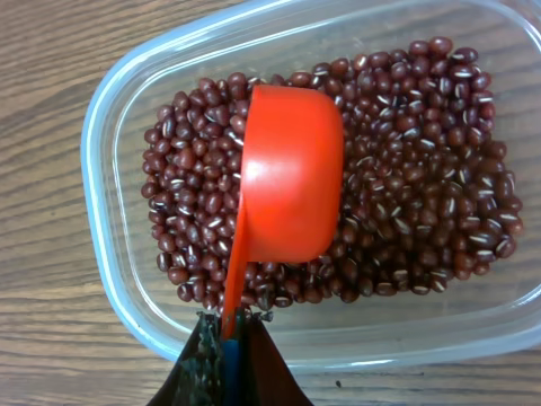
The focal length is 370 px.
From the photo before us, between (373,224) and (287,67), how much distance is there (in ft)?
0.299

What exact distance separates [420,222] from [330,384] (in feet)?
0.333

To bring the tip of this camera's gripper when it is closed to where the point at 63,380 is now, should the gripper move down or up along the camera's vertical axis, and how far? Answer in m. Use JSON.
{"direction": "down", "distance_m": 0.076}

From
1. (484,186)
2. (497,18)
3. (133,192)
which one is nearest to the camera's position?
(484,186)

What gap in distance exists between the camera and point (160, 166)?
0.475 feet

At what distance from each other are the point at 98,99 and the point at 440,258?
132mm

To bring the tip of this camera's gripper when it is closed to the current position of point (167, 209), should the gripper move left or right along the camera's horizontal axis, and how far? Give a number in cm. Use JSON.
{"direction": "left", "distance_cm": 3.4}

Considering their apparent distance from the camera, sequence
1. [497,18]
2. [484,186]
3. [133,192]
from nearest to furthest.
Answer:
[484,186]
[497,18]
[133,192]

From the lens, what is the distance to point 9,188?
21.7cm

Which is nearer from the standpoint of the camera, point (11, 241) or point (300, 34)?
point (300, 34)

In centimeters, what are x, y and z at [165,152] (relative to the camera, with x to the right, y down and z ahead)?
(-4.3, -2.0, 14.5)

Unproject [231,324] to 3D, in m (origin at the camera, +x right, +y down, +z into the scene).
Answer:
(-0.009, 0.027, 0.083)

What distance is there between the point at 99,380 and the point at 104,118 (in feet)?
0.552

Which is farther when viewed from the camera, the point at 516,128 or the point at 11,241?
the point at 11,241

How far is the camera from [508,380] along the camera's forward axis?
0.174m

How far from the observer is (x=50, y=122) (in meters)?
0.210

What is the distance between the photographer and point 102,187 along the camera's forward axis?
4.97 inches

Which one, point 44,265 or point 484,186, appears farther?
point 44,265

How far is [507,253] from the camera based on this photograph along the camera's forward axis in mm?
130

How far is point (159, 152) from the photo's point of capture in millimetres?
145

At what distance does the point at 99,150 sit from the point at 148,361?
136 mm

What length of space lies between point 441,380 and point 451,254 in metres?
0.080

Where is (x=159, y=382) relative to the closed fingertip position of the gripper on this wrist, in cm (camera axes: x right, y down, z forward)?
(-5.6, 6.9, 11.0)

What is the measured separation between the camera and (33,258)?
216 millimetres

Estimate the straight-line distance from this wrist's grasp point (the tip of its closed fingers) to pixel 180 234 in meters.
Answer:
0.062

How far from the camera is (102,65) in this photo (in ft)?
0.662

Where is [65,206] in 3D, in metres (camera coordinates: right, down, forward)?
(-0.123, 0.002, 0.210)
